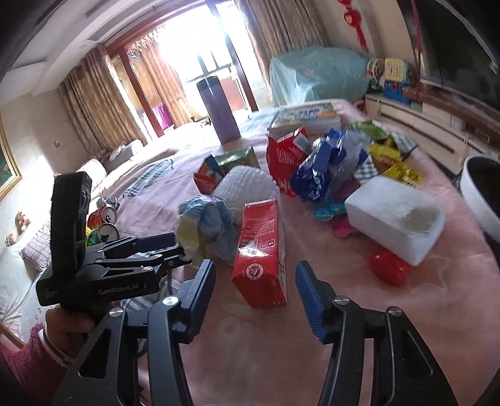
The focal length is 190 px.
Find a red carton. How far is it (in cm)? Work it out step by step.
Pixel: (261, 250)
Endpoints: (235, 257), (279, 252)
Span in pixels = √((279 - 235)² + (257 - 252)²) = 44 px
Physical span ≈ 3.0 cm
Distance from the camera = focal length · physical span / span in pixels = 190 · 3.0 / 44 = 13.0 cm
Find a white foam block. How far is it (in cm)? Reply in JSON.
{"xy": [396, 219], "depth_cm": 10.2}
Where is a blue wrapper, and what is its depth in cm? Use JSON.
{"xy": [313, 178], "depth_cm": 18.0}
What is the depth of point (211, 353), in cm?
12.3
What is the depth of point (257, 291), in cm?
12.5
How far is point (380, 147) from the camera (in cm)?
17.9
